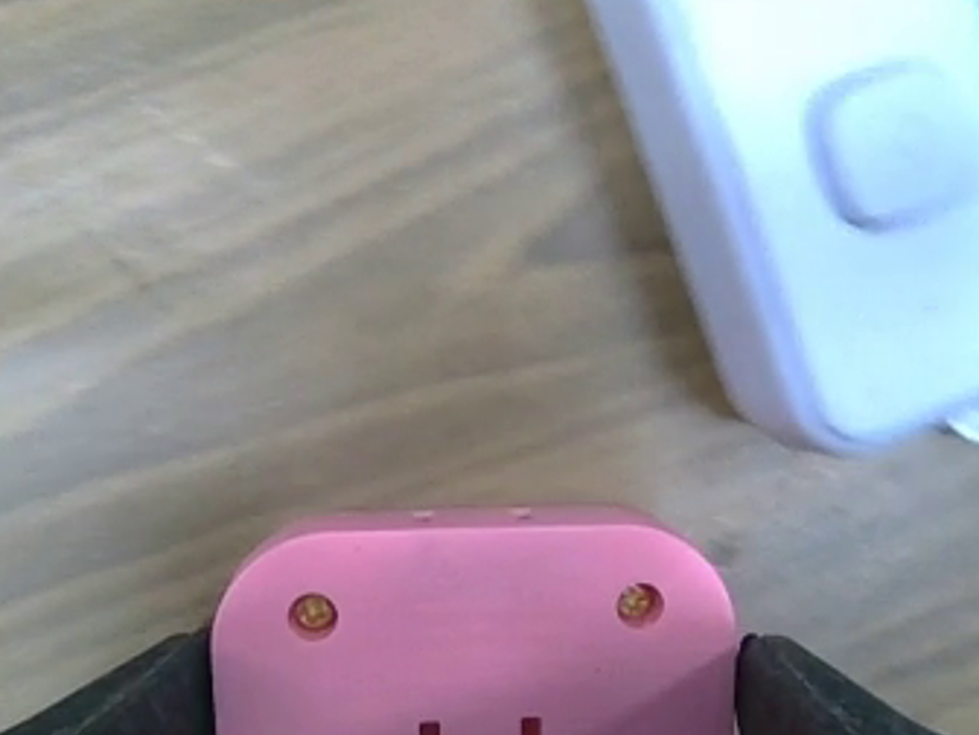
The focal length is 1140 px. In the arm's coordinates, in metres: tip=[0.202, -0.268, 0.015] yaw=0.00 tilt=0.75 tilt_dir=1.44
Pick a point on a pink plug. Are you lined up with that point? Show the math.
Pink plug: at (476, 704)
Spot straight below the gripper: (482, 657)
Gap right in the picture ~ -0.001 m
Gap up in the picture ~ -0.003 m
Picture right, in the arm's axes = (cos(yaw), sin(yaw)) = (cos(0.00), sin(0.00)) = (1.000, 0.000)
Picture up, in the arm's axes = (-sin(yaw), cos(yaw)) = (0.000, 1.000)
Move = gap right * picture right + gap up * picture up = -0.001 * (1.000, 0.000) + (-0.003) * (0.000, 1.000) = (-0.001, -0.003) m
Goal = tip + move = (0.202, -0.268) + (-0.001, -0.003) = (0.201, -0.271) m
Distance to move = sqrt((-0.001)**2 + (-0.003)**2) = 0.003 m
Lined up (within 0.02 m)? 0.003 < 0.02, so yes
